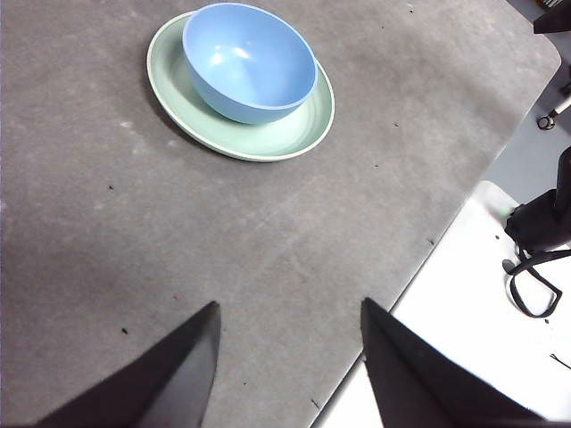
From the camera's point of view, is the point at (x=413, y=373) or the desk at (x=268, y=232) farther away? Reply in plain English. Of the desk at (x=268, y=232) and the point at (x=413, y=373), the one farther from the camera is the desk at (x=268, y=232).
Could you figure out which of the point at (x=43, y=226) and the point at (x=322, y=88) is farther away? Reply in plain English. In this photo, of the point at (x=43, y=226) and the point at (x=322, y=88), the more distant one is the point at (x=322, y=88).
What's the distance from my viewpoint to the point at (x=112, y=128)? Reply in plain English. The photo places the point at (x=112, y=128) at a depth of 37.1 centimeters.
